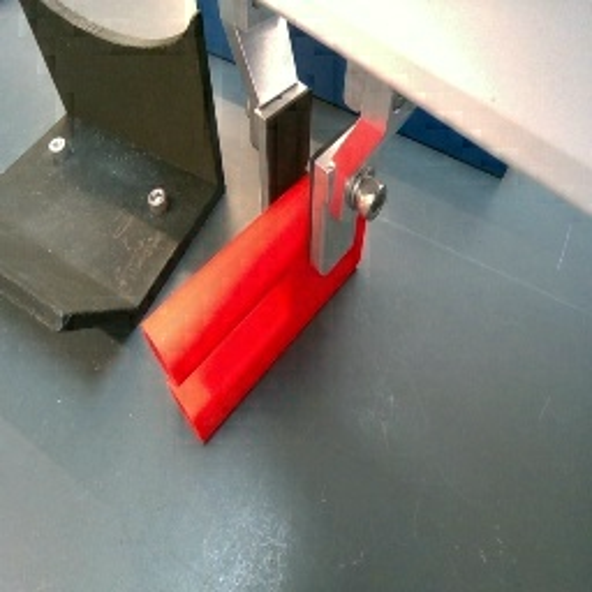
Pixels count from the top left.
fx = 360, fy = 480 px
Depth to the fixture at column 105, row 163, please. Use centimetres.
21.3 cm
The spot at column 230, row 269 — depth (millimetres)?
131 mm
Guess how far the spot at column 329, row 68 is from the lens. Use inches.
9.3 in
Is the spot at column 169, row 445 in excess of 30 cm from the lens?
no
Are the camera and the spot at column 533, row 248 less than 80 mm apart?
no
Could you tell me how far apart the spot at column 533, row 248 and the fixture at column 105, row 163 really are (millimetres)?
245 mm
